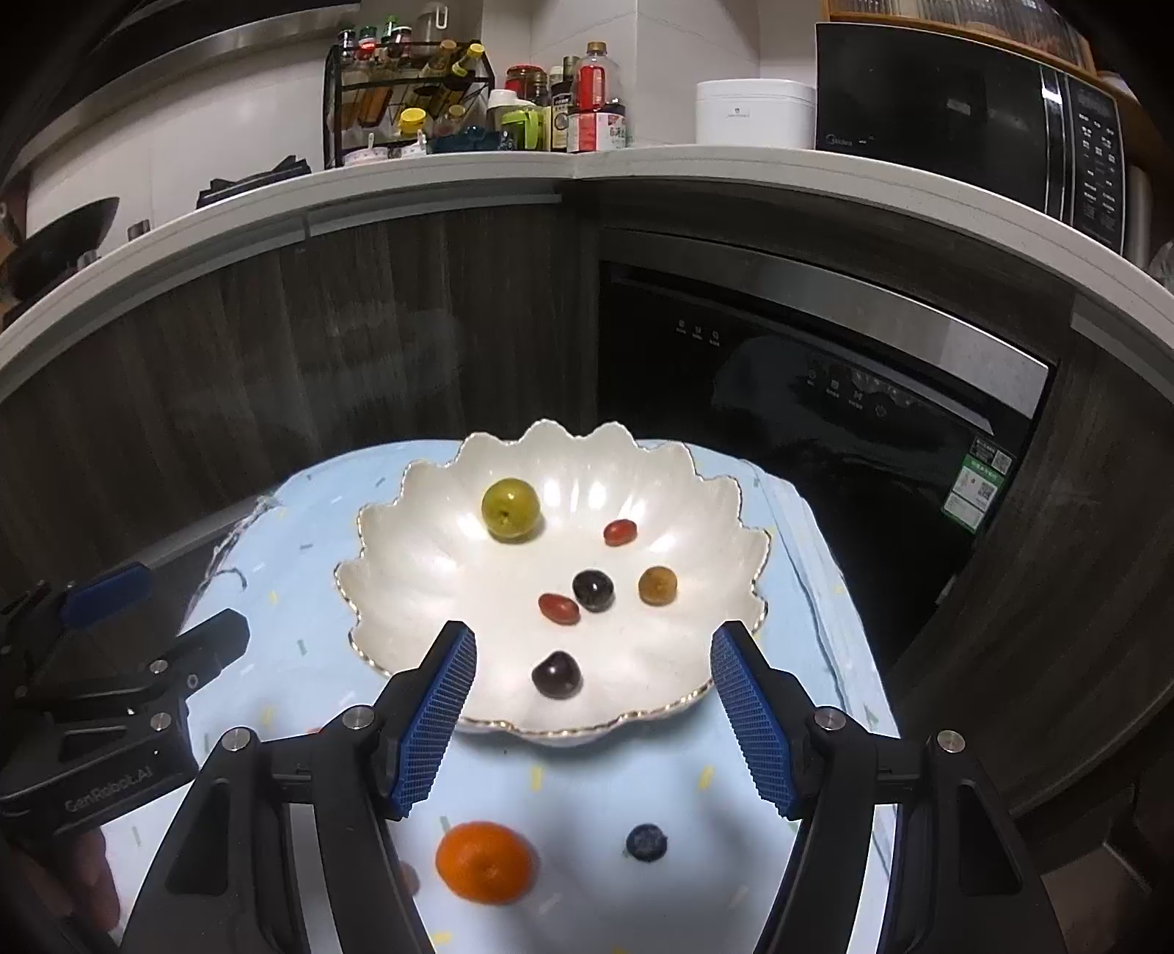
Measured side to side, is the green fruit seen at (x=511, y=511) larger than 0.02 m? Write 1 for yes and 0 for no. 1
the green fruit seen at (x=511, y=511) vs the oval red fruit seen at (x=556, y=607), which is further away The green fruit
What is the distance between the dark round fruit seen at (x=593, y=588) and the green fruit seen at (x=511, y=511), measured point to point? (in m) 0.094 m
